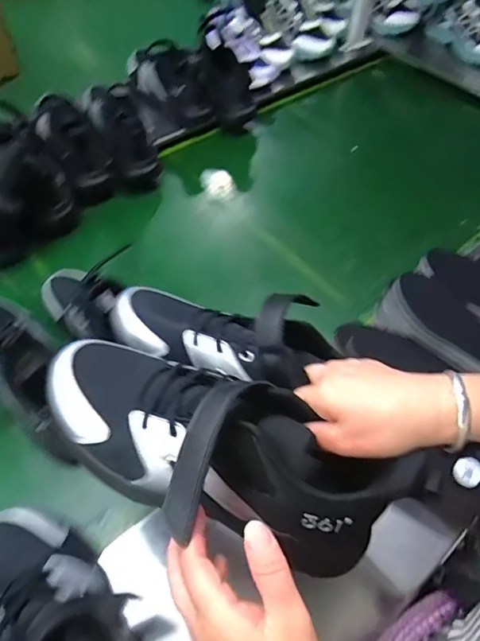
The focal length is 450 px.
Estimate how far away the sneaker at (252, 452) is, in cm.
33.6
